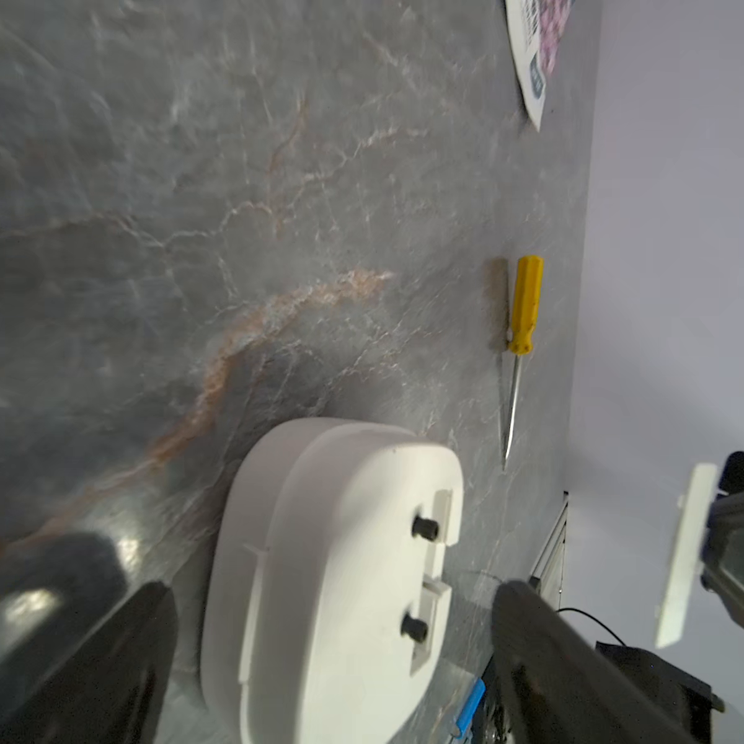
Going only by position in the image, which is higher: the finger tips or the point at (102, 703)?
The finger tips

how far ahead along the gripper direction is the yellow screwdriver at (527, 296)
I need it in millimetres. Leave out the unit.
230

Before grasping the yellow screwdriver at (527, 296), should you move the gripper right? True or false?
True

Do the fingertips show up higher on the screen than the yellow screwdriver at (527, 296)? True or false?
False

